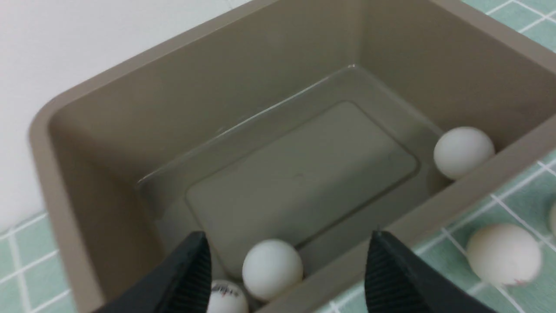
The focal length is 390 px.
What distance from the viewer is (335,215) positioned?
0.28m

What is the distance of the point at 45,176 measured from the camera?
0.769 feet

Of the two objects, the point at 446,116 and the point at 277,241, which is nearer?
the point at 277,241

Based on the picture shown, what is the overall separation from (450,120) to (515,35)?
0.263 ft

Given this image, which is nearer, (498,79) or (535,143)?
(535,143)

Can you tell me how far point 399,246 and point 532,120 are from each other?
19.2cm

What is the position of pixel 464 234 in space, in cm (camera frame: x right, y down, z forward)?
(12.7, 5.0, 27.1)

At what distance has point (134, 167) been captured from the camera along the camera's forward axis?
1.041 ft

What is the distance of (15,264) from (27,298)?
34mm

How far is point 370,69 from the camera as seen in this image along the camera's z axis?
362mm

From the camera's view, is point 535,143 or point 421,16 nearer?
point 535,143

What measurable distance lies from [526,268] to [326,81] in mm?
221

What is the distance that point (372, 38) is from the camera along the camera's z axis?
0.34m

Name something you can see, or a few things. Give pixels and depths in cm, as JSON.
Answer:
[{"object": "olive-brown box", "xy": [39, 135], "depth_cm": 25.2}]

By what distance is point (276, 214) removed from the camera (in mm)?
292

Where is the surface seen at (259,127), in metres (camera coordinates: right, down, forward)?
(-0.018, -0.030, 0.346)

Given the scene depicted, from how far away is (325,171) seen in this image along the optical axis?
30.9cm

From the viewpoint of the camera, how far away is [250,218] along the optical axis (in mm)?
294
